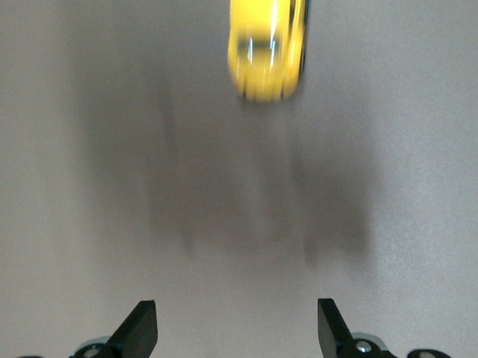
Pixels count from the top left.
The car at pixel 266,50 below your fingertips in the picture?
no
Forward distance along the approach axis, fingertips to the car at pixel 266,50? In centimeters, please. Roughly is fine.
3 cm
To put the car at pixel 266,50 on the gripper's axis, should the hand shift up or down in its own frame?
up
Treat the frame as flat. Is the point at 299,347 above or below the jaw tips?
below
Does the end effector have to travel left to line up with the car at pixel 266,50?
no
